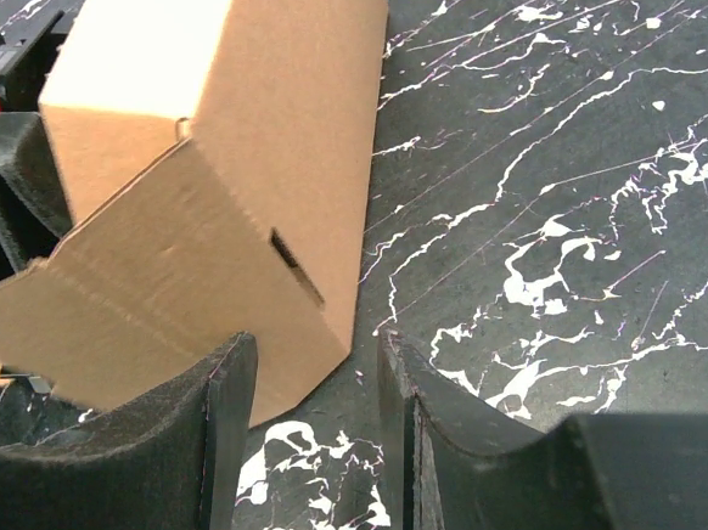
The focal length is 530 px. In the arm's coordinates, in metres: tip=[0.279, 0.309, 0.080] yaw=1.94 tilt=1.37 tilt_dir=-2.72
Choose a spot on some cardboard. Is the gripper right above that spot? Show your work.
Cardboard: pixel (208, 100)
Where the gripper would land: (365, 402)
Error right in the picture ≈ -0.002 m
Error up in the picture ≈ 0.032 m
Picture right, in the arm's axes = (cos(yaw), sin(yaw)) = (cos(1.94), sin(1.94)) = (-0.361, 0.933)
Picture up, in the arm's axes = (-sin(yaw), cos(yaw)) = (-0.933, -0.361)
Move = error right × picture right + error up × picture up = -0.002 × (-0.361, 0.933) + 0.032 × (-0.933, -0.361) = (-0.029, -0.013) m
Goal = tip + move = (0.279, 0.309) + (-0.029, -0.013) = (0.250, 0.296) m
Distance to move = √((-0.029)² + (-0.013)²) = 0.032 m
Lined up (within 0.02 m)? 0.032 ≥ 0.02, so no
